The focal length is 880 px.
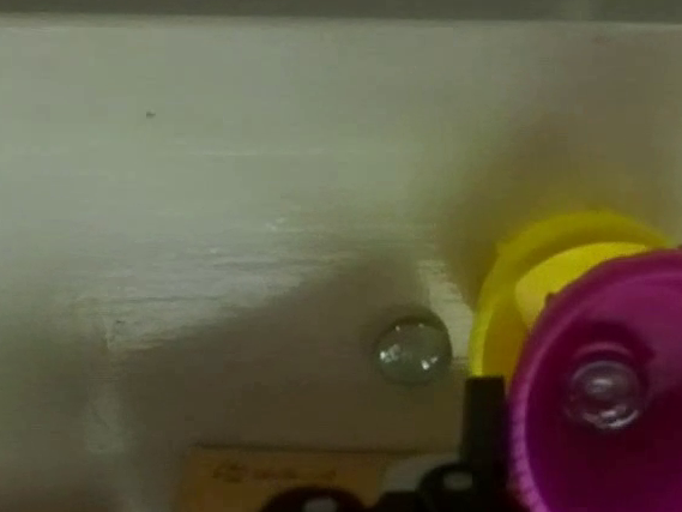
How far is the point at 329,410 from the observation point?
0.234 m

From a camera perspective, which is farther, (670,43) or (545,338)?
(670,43)

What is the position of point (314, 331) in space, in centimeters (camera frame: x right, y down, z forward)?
(-0.6, 1.9, 22.5)

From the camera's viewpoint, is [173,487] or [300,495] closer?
[300,495]

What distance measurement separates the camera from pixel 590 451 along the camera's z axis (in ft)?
0.532

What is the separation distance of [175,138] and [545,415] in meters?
0.103

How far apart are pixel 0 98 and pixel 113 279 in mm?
46

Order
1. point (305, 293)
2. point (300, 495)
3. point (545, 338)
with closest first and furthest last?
point (300, 495), point (545, 338), point (305, 293)

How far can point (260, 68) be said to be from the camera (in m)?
0.199

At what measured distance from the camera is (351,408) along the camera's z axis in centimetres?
23.3

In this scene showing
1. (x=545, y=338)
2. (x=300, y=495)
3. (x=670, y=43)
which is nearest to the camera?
(x=300, y=495)

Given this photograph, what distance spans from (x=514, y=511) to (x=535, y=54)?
0.117 m

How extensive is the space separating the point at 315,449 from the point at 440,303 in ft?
0.176

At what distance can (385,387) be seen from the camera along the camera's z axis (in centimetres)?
23.1

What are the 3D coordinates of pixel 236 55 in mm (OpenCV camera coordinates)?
(-21, -42, 198)

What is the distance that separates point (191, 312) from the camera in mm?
223

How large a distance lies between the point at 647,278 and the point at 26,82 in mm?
135

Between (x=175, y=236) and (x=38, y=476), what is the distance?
0.254 feet

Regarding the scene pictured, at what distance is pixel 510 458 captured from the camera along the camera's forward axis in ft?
0.460

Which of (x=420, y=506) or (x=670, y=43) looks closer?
(x=420, y=506)

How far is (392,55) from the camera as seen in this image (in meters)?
0.197

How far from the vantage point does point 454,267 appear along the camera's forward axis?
0.217 metres

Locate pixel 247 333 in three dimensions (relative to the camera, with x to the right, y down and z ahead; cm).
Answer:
(-2.3, 2.0, 22.5)
